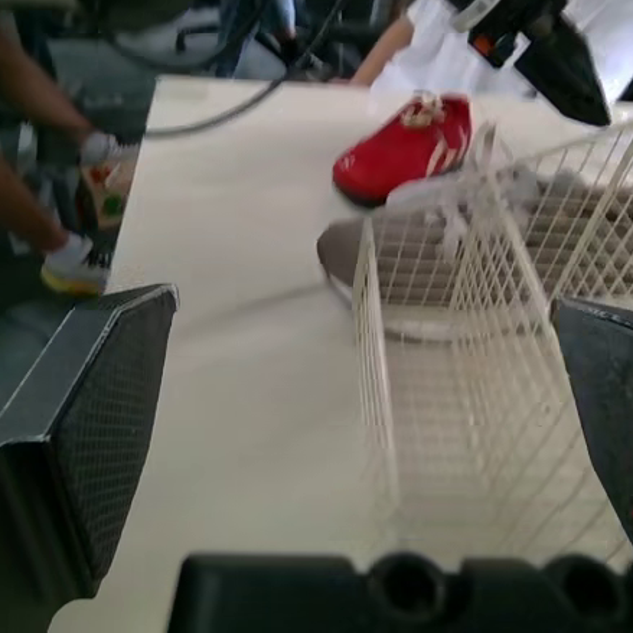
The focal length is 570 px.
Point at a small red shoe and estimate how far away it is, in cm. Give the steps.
Location: (423, 143)
Endpoints: (390, 119), (419, 178)
Size in the image = √((419 − 390)² + (178 − 119)²) = 66 px
Physical size ≈ 6.3 cm
Depth = focal length × physical size / size in the image = 570 × 6.3 / 66 = 54.4 cm
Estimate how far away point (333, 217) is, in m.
0.48
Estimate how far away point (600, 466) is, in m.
0.08
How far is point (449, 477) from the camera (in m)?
0.31
